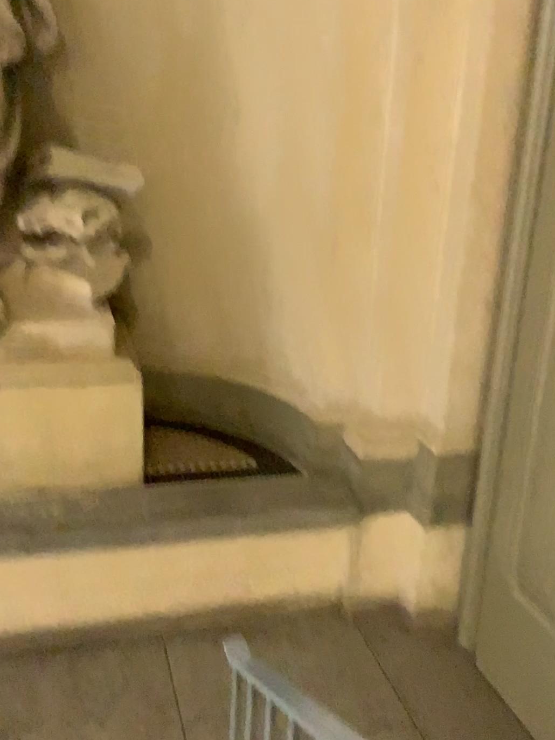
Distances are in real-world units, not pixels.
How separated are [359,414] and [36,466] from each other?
1234 millimetres

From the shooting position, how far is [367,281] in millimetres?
3240

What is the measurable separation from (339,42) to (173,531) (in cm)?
184

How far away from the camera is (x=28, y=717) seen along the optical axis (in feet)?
9.11

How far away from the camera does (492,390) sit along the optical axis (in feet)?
9.54

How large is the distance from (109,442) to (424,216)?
4.66 ft

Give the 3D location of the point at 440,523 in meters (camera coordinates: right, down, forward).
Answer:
(0.63, 0.59, 3.28)

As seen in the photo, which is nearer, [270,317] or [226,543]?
[226,543]

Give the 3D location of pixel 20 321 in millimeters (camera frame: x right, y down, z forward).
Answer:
(-957, -179, 3275)

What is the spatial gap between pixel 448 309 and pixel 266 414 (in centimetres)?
102

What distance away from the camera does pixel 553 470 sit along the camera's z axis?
258cm

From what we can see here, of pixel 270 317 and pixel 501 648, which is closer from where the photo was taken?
pixel 501 648

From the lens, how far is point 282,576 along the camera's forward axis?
11.0 feet

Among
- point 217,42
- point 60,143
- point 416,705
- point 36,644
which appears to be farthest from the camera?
point 60,143

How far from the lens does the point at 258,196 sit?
361cm

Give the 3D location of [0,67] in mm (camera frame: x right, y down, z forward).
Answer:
(-880, -961, 2827)

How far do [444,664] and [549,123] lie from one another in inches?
76.0

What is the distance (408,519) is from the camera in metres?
3.34

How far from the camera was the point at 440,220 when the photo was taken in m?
3.04

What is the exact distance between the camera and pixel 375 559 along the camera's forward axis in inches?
134

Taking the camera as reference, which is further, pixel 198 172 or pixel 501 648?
pixel 198 172

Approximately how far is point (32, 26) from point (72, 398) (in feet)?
4.03

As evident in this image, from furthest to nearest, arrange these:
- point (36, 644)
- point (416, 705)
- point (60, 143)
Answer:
point (60, 143) > point (36, 644) > point (416, 705)
